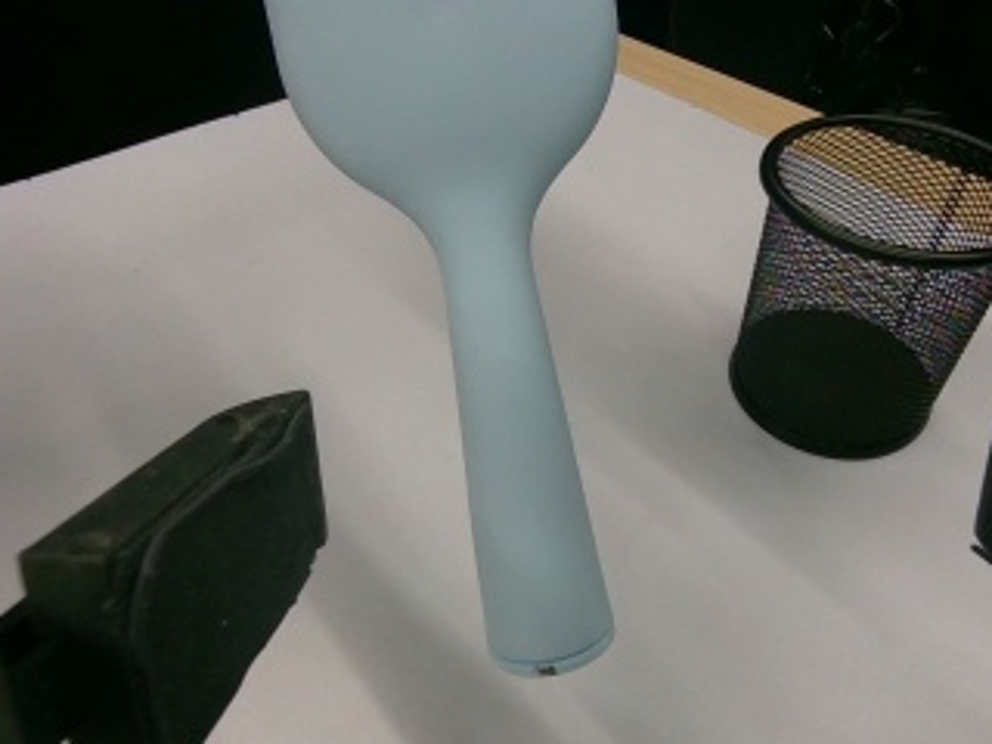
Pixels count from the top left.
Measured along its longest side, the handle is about 9.9 cm.
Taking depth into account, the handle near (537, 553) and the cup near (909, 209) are 20.4 cm apart.
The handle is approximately 2.3 cm in width.
